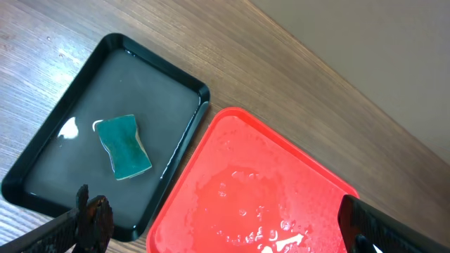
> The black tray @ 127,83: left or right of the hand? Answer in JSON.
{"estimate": "left"}
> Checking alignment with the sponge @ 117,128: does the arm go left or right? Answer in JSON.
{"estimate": "left"}
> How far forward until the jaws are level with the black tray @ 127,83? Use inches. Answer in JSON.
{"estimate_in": 11.7}
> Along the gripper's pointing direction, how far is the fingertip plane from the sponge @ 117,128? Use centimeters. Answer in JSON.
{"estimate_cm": 22.9}
